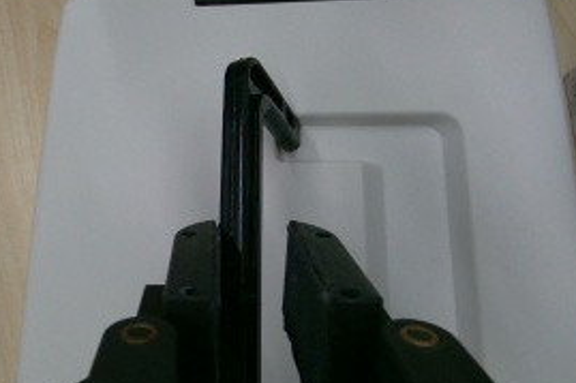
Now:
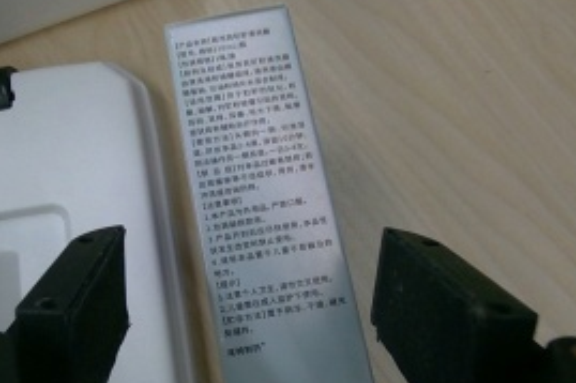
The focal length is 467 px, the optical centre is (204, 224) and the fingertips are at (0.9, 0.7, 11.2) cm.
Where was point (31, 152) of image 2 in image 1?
[412, 51]
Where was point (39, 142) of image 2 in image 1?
[423, 40]
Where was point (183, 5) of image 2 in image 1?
out of view
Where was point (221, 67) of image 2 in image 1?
out of view
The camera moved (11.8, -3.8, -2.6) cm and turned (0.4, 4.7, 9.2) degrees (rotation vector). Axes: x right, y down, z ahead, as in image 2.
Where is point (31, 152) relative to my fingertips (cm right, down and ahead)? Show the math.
Same point in image 1: (412, 51)
Lens distortion: small
With the camera's turn undone = (412, 51) rotated by (-0.4, -4.7, -9.2) degrees = (339, 33)
Shift in x = 339 - 31 = 308 px
Pixels from centre = 339 - 204 = 135 px
Depth = (focal length * move right - pixels from centre * move ahead) / shift = (467 * 11.8 - 135 * (-2.6)) / 308 = (5510.6 - (-351)) / 308 = 5861.6 / 308 = 19.0 cm
Right of the camera = (x - centre x) * depth / focal length = (31 - 204) * 19.0 / 467 = -7.0 cm
Down from the camera = (y - centre y) * depth / focal length = (152 - 224) * 19.0 / 467 = -2.9 cm
From the fingertips = (right, down, depth) - fingertips = (-7.0, -2.9, 19.0) - (0.9, 0.7, 11.2) = (-7.9, -3.6, 7.8) cm
Between the fingers? no
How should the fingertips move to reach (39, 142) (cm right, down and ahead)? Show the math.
Same point in image 1: (423, 40)
Lens distortion: small
With the camera's turn undone = (423, 40) rotated by (-0.4, -4.7, -9.2) degrees = (347, 21)
Shift in x = 347 - 39 = 308 px
Pixels from centre = 347 - 204 = 143 px
Depth = (focal length * move right - pixels from centre * move ahead) / shift = (467 * 11.8 - 143 * (-2.6)) / 308 = (5510.6 - (-371.8)) / 308 = 5882.4 / 308 = 19.1 cm
Right of the camera = (x - centre x) * depth / focal length = (39 - 204) * 19.1 / 467 = -6.7 cm
Down from the camera = (y - centre y) * depth / focal length = (142 - 224) * 19.1 / 467 = -3.4 cm
From the fingertips = (right, down, depth) - fingertips = (-6.7, -3.4, 19.1) - (0.9, 0.7, 11.2) = (-7.6, -4.1, 7.9) cm
Between the fingers? no
